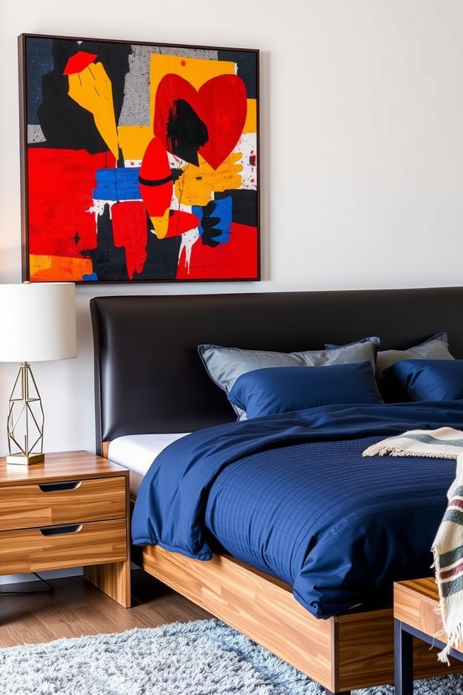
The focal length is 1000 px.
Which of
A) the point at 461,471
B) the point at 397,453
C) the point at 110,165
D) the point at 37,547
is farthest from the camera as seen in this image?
the point at 110,165

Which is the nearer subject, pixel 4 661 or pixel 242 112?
pixel 4 661

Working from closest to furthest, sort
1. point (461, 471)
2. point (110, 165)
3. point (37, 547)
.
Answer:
point (461, 471), point (37, 547), point (110, 165)

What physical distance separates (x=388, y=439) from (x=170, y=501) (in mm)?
747

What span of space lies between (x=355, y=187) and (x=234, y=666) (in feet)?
8.25

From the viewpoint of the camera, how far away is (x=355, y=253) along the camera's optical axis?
15.7 ft

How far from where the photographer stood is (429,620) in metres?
2.24

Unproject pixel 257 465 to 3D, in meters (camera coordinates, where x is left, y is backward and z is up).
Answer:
(-0.08, -2.96, -0.35)

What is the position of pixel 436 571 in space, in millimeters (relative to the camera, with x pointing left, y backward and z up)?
(-459, -2231, -503)

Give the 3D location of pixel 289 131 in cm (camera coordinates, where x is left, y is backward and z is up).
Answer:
(-27, -460, 99)

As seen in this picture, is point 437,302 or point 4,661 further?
point 437,302

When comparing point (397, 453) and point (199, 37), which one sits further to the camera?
point (199, 37)

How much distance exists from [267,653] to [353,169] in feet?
8.04

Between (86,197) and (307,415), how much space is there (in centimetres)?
136

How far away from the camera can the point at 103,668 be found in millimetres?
3048

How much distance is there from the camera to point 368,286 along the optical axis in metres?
4.81

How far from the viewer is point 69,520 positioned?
3603 mm

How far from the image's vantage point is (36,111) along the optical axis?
4044 mm

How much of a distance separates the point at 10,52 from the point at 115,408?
1495 mm

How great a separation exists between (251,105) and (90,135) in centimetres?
76

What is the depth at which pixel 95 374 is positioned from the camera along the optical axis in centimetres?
414

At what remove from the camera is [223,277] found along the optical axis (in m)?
4.45

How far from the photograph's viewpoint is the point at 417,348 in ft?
14.8
